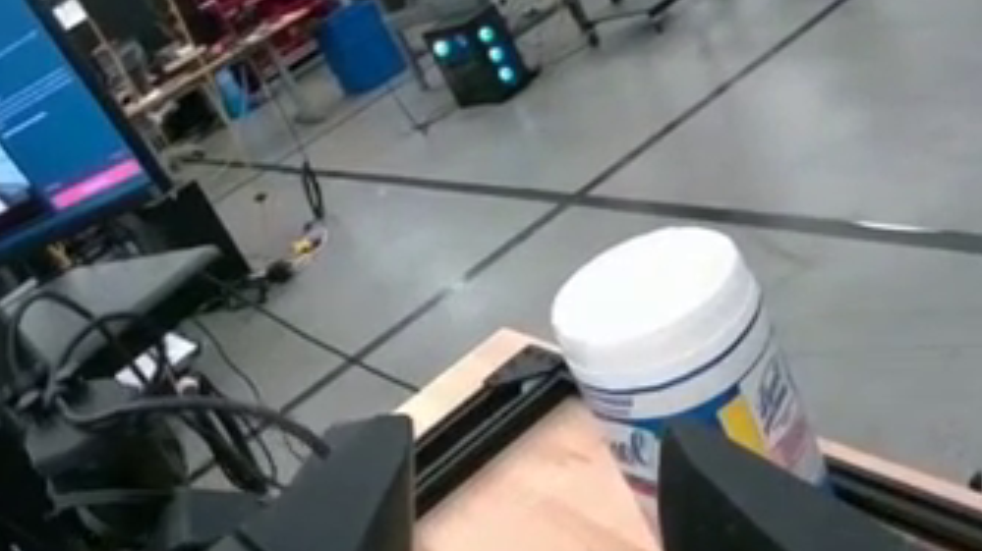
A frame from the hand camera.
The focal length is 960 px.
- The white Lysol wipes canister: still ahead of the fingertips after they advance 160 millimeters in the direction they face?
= Yes.
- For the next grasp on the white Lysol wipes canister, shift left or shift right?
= right
